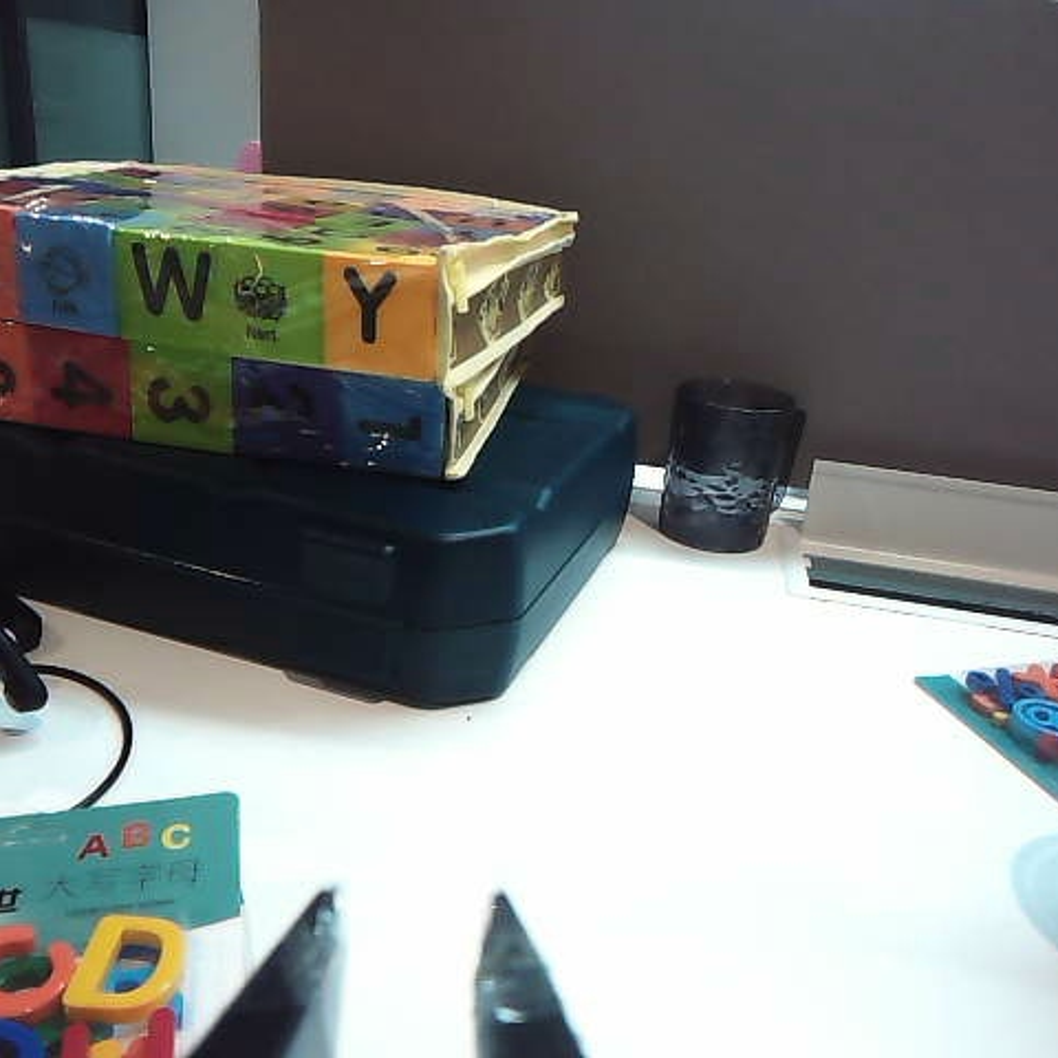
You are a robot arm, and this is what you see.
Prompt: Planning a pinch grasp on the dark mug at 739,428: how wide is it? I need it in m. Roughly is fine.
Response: 0.08 m

